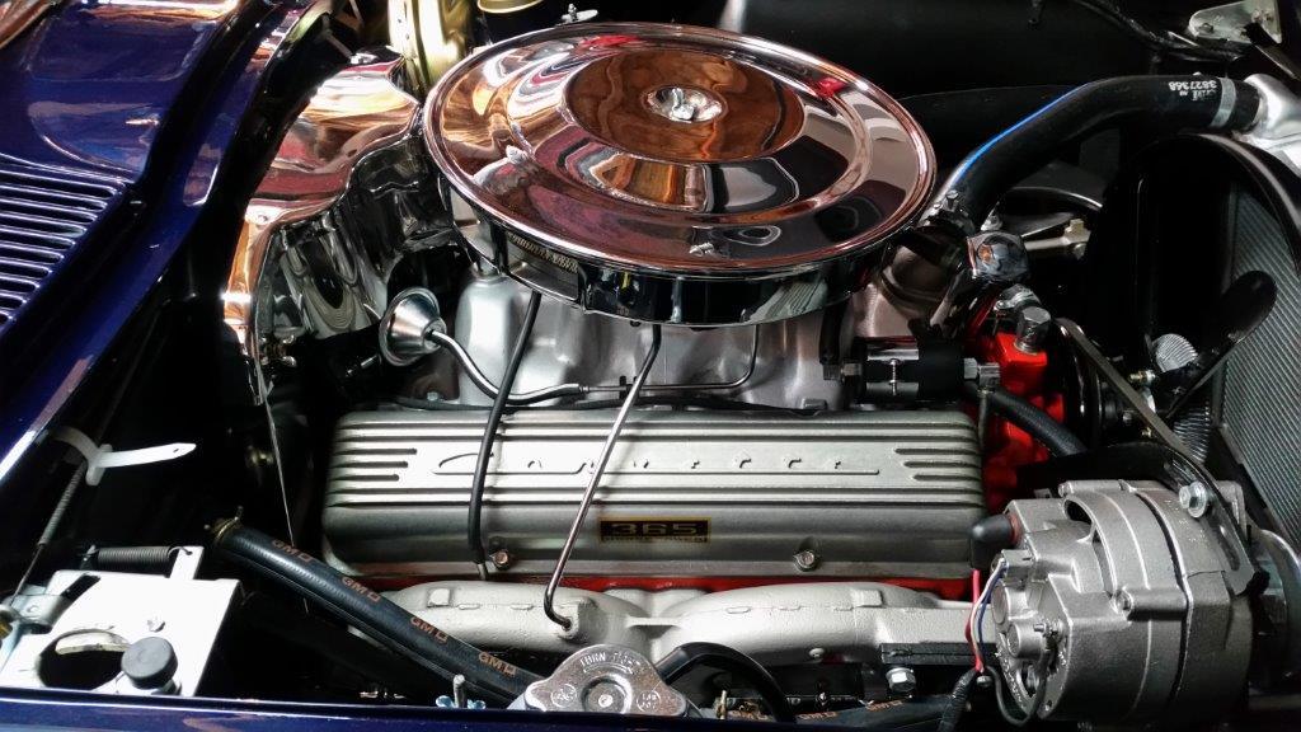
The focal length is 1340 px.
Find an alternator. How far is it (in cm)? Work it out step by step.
Position in the image: (1118, 609)
Opposite edges: (1009, 515), (1240, 691)
Size in the image = sqrt((1240 - 1009)^2 + (691 - 515)^2) = 290 px
True size: about 18.2 cm
Depth = focal length * true size / size in the image = 1340 * 18.2 / 290 = 84.1 cm
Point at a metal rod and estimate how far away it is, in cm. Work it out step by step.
Position in the image: (597, 482)
Opposite edges: (545, 613), (657, 325)
Size in the image = sqrt((657 - 545)^2 + (613 - 325)^2) = 309 px
True size: about 22.0 cm
Depth = focal length * true size / size in the image = 1340 * 22.0 / 309 = 95.4 cm
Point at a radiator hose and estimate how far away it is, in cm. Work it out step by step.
Position in the image: (1080, 122)
Opposite edges: (924, 221), (1247, 84)
Size in the image = sqrt((1247 - 924)^2 + (221 - 84)^2) = 351 px
True size: about 28.8 cm
Depth = focal length * true size / size in the image = 1340 * 28.8 / 351 = 109.9 cm
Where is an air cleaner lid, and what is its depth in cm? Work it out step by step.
Position in the image: (679, 149)
Opposite edges: (424, 121), (931, 179)
Size in the image = sqrt((931 - 424)^2 + (179 - 121)^2) = 510 px
True size: about 37.1 cm
Depth = focal length * true size / size in the image = 1340 * 37.1 / 510 = 97.5 cm
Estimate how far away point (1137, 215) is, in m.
1.088
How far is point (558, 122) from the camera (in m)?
0.977
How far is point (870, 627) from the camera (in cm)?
96.8
